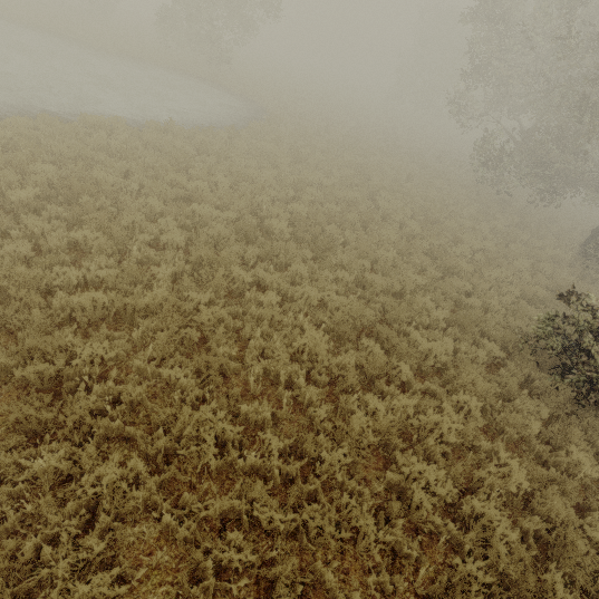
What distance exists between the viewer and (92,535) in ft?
12.9

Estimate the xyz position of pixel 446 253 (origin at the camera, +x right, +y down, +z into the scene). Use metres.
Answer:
(5.45, -1.70, 12.81)

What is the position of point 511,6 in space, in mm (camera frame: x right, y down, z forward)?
(11710, -16183, 18614)

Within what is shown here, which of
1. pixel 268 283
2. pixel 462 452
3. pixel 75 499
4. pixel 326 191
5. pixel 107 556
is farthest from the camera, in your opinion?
pixel 326 191

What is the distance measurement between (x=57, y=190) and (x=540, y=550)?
11.8 metres

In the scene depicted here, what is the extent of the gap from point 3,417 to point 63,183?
21.5ft

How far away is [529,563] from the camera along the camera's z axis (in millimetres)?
4729

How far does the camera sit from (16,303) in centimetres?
557

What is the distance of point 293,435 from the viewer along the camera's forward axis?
5.36 metres

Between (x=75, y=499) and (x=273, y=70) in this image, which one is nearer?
(x=75, y=499)

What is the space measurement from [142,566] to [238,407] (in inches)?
87.8

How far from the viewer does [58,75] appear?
56.7 feet

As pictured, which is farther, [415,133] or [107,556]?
[415,133]

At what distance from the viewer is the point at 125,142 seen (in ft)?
39.0

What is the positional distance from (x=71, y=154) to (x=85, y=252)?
13.5ft

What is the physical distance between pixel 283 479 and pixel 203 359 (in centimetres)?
212

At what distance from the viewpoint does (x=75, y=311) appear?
20.6 feet

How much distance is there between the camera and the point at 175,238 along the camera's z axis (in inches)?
325

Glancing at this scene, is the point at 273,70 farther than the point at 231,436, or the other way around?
the point at 273,70

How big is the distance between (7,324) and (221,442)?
3.87m

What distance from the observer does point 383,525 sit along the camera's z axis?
4.67 meters

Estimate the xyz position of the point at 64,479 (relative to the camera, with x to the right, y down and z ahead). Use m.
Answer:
(-2.75, 2.10, 4.42)

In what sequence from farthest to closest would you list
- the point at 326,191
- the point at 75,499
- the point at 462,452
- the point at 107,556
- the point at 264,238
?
the point at 326,191 > the point at 264,238 > the point at 462,452 > the point at 75,499 > the point at 107,556
